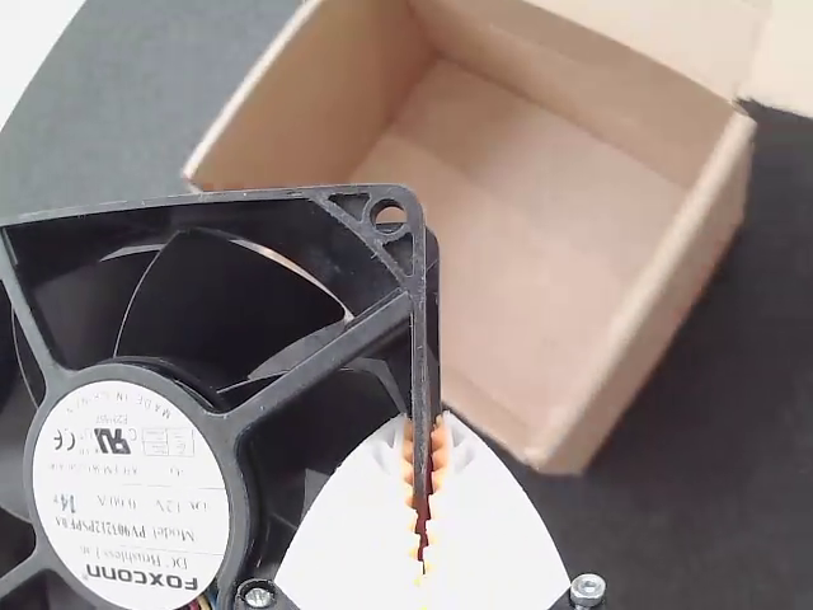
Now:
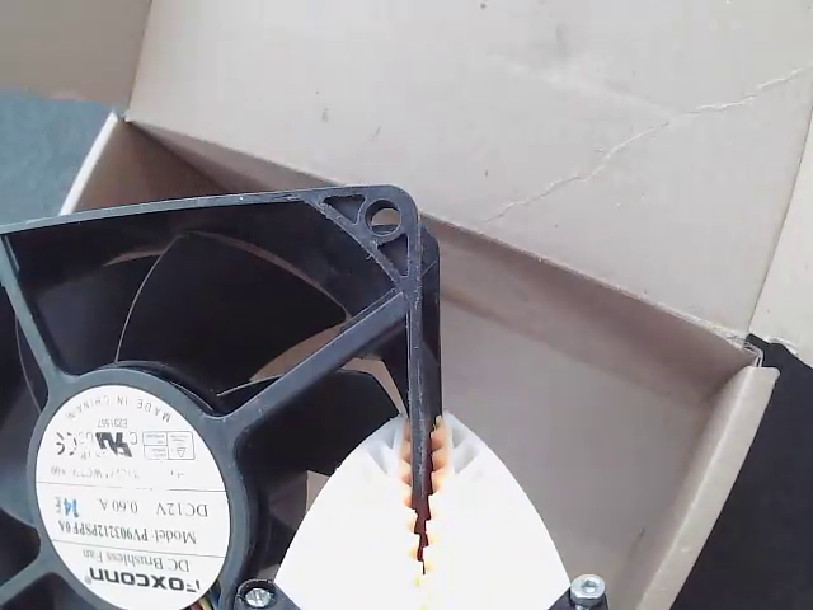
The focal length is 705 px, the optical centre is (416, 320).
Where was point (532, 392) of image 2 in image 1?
[615, 186]
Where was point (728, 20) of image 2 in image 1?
out of view
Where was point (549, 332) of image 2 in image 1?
[631, 146]
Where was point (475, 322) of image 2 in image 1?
[581, 137]
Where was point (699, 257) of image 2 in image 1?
[720, 65]
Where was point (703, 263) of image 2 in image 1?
[722, 69]
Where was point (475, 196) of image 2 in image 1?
[600, 19]
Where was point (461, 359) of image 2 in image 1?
[568, 159]
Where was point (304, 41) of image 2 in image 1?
out of view
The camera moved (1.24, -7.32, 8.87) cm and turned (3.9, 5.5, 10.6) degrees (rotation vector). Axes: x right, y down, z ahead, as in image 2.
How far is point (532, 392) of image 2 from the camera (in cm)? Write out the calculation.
Same point in image 1: (615, 186)
Lens distortion: too large to triangulate
Depth ≈ 21.6 cm
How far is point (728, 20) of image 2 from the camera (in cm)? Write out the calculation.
Same point in image 1: out of view, so can't triangulate
Depth ≈ 10.7 cm
